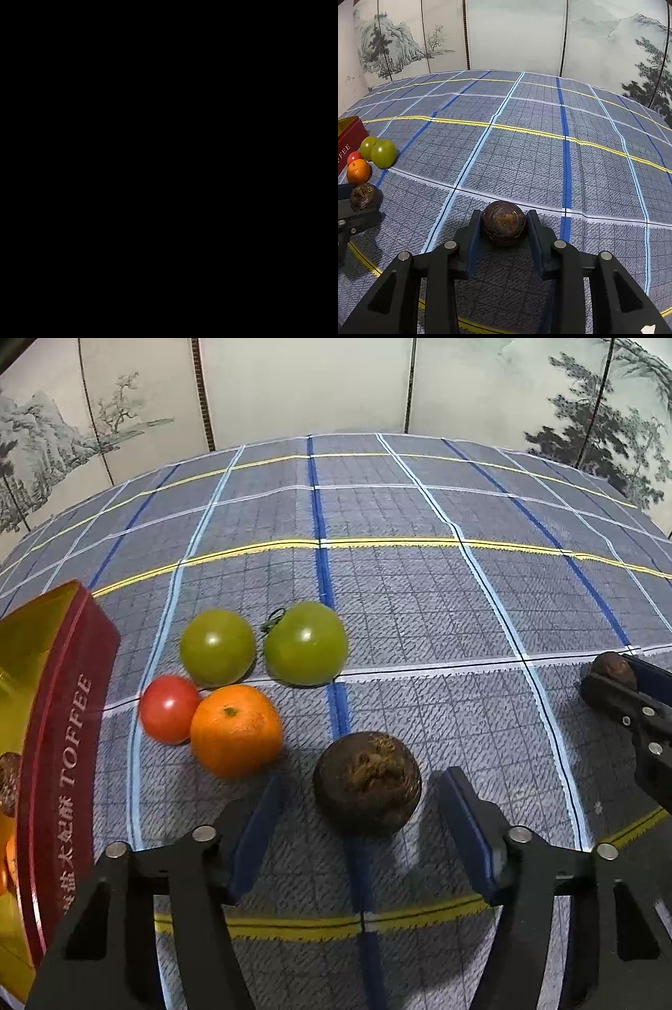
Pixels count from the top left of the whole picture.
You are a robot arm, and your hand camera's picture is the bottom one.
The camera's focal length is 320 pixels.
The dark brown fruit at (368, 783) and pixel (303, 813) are 3.5 cm apart.
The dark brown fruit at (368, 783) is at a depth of 9.9 cm.
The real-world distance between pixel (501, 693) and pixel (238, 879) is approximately 13.8 cm.
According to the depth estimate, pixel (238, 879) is 6.4 cm from the camera.
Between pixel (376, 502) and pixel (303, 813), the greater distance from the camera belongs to pixel (376, 502).
